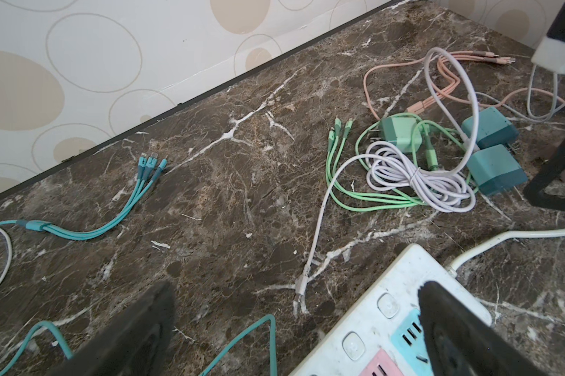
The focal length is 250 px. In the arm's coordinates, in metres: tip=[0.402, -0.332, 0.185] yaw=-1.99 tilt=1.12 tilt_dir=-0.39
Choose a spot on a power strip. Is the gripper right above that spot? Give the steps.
Power strip: pixel (374, 343)
Where the gripper would land: (308, 333)
Error right in the picture ~ 0.053 m
Error up in the picture ~ -0.009 m
Picture right, in the arm's axes = (cos(yaw), sin(yaw)) = (cos(-1.99), sin(-1.99)) = (-0.407, -0.913)
Picture up, in the arm's axes = (-sin(yaw), cos(yaw)) = (0.913, -0.407)
Move = error right * picture right + error up * picture up = 0.053 * (-0.407, -0.913) + (-0.009) * (0.913, -0.407) = (-0.030, -0.045) m
New position = tip + move = (0.402, -0.332) + (-0.030, -0.045) = (0.372, -0.377) m
Length of the move = sqrt((-0.030)**2 + (-0.045)**2) = 0.054 m
Lined up (within 0.02 m)? 0.054 >= 0.02, so no
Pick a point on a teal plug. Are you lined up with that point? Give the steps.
Teal plug: pixel (497, 173)
Where the gripper would land: (308, 333)
Error right in the picture ~ 0.214 m
Error up in the picture ~ 0.130 m
Picture right, in the arm's axes = (cos(yaw), sin(yaw)) = (cos(-1.99), sin(-1.99)) = (-0.407, -0.913)
Picture up, in the arm's axes = (-sin(yaw), cos(yaw)) = (0.913, -0.407)
Move = error right * picture right + error up * picture up = 0.214 * (-0.407, -0.913) + 0.130 * (0.913, -0.407) = (0.032, -0.248) m
New position = tip + move = (0.402, -0.332) + (0.032, -0.248) = (0.434, -0.580) m
Length of the move = sqrt(0.032**2 + (-0.248)**2) = 0.250 m
Lined up (within 0.02 m)? 0.250 >= 0.02, so no
